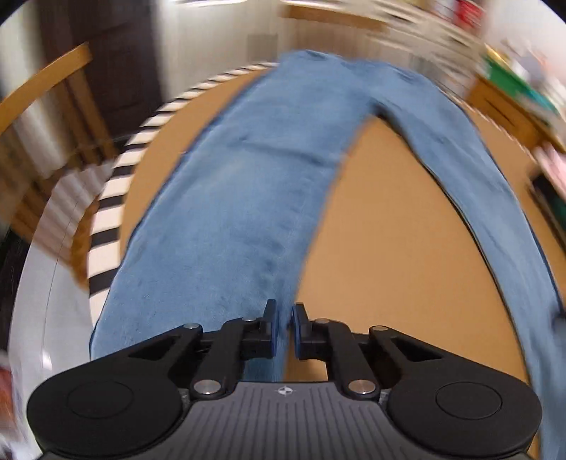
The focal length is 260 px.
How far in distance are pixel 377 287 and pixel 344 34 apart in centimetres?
108.5

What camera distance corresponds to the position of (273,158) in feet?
0.824

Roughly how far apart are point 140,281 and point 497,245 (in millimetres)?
335

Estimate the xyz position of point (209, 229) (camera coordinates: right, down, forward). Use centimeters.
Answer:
(-6.0, -1.0, 19.6)

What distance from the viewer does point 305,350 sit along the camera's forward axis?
3.93 inches

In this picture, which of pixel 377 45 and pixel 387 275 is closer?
pixel 387 275

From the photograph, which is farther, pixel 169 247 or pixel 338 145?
pixel 338 145

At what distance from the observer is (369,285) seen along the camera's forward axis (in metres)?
0.189

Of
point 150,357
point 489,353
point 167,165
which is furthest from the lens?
point 167,165

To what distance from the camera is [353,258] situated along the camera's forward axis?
0.660 feet

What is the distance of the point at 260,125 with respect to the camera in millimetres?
279

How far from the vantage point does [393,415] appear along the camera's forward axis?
0.050m

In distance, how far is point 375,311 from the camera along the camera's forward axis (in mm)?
178

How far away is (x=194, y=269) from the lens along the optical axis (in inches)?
6.91

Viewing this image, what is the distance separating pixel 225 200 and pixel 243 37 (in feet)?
3.124

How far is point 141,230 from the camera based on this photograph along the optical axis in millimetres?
188

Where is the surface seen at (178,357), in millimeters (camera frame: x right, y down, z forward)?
(-35, 37, 74)

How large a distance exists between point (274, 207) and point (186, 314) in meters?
0.111

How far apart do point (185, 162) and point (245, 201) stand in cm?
8.5

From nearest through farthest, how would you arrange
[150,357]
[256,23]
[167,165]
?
[150,357], [167,165], [256,23]

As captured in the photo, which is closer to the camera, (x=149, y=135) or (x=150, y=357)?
(x=150, y=357)

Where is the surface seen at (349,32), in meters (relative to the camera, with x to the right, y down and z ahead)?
(0.252, -0.857, 0.799)

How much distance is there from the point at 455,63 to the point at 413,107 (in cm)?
125.4
